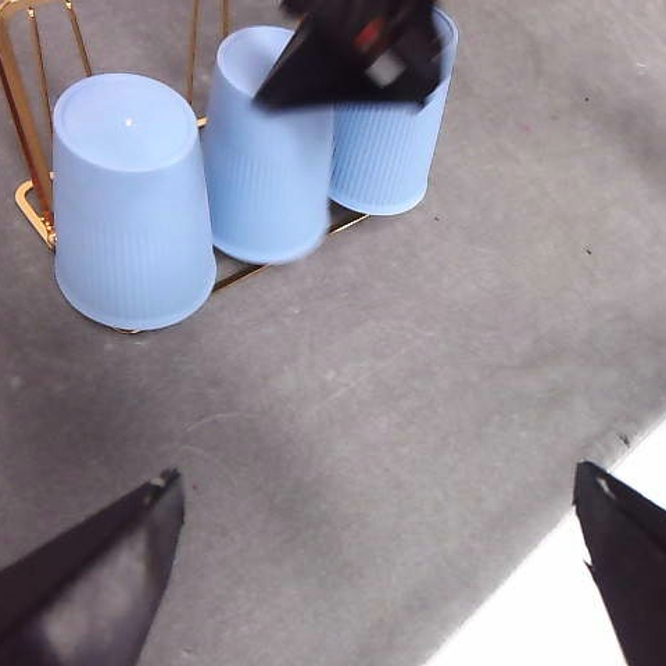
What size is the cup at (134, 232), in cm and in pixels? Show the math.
Physical span: about 12.6 cm
Edges: (131, 73), (137, 328)
Span in pixels = sqrt((137 - 131)^2 + (328 - 73)^2) = 255 px
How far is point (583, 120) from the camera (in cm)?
59.0
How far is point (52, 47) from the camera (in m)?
0.47
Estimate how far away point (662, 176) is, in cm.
57.9
